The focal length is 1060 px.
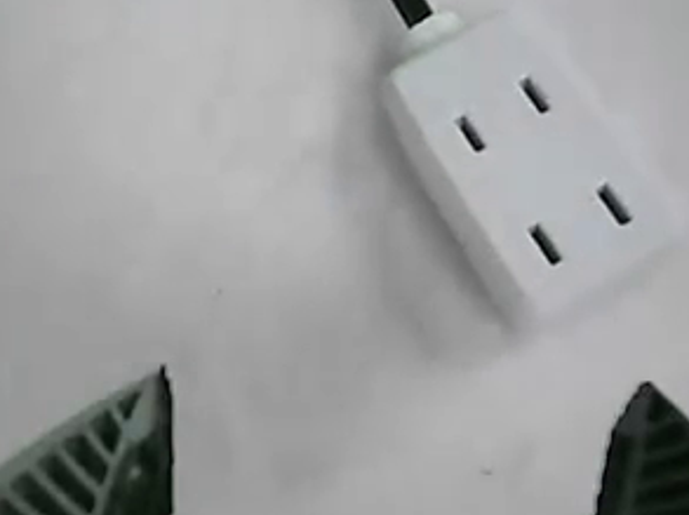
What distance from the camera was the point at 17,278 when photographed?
19.8 cm

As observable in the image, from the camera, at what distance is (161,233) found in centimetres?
19.7

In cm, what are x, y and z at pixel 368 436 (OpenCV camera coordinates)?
(0.4, 3.0, 18.1)

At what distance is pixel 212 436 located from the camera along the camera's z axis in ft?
0.604

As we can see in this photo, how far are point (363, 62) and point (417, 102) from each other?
0.026 metres

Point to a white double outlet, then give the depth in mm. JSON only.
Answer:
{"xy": [527, 163], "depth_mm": 175}

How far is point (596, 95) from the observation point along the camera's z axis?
0.177m

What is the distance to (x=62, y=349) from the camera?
0.632 feet

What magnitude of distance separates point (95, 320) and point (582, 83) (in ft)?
0.312

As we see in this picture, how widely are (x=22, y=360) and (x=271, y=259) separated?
5.0 cm

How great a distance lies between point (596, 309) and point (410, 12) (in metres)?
0.064

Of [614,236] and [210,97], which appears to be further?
[210,97]

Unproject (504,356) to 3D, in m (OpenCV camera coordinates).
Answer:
(0.027, 0.016, 0.182)

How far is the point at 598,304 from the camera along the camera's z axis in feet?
0.600

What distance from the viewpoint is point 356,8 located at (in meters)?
0.206

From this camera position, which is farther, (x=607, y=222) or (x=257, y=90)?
(x=257, y=90)

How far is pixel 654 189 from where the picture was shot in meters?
0.172

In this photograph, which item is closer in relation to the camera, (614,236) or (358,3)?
(614,236)
